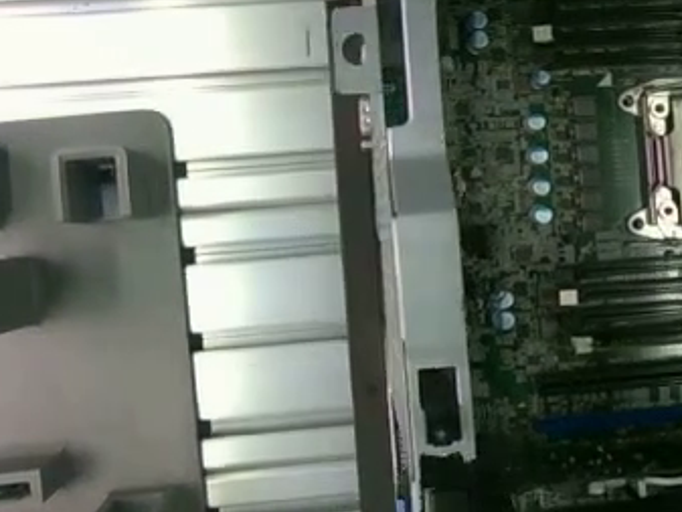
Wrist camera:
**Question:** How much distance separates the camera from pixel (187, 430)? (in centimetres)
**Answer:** ~37.4 centimetres.

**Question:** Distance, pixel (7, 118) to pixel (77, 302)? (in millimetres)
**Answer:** ~91 millimetres.

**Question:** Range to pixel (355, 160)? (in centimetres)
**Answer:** ~35.3 centimetres.

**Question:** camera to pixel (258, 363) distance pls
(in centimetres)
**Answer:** ~37.8 centimetres.

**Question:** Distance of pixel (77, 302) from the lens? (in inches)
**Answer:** ~14.6 inches.

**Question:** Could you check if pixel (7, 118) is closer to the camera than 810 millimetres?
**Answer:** Yes.

